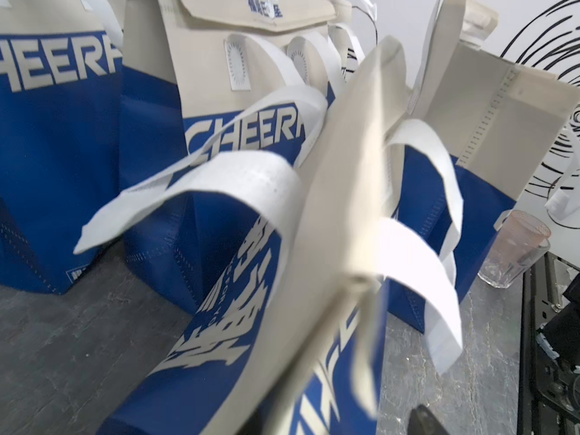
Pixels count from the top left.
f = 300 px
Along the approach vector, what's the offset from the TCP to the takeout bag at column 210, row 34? About 6.8 in
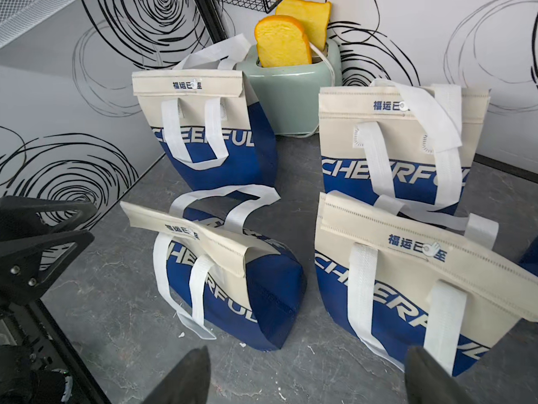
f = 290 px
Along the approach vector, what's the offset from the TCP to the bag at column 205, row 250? About 7.7 in
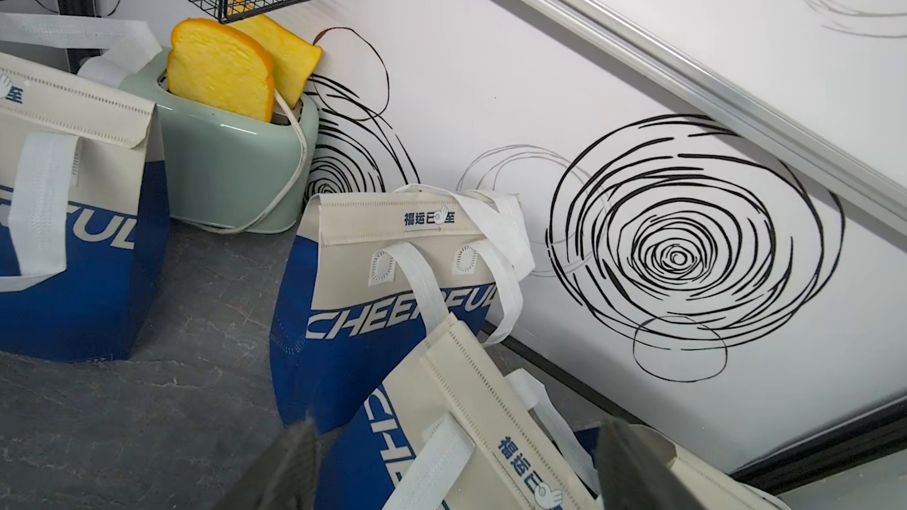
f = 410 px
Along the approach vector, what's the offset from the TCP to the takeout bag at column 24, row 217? About 6.7 in
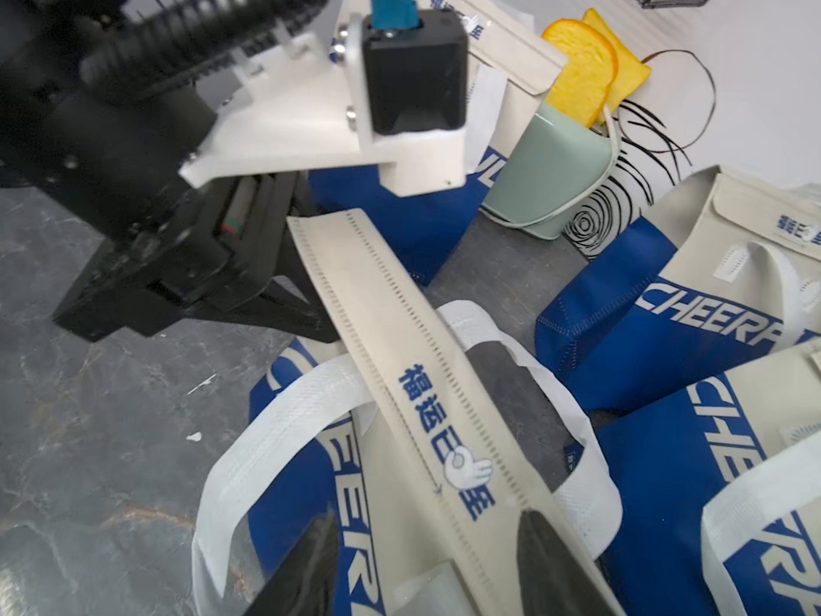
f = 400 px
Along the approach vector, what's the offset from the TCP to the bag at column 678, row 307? About 9.6 in
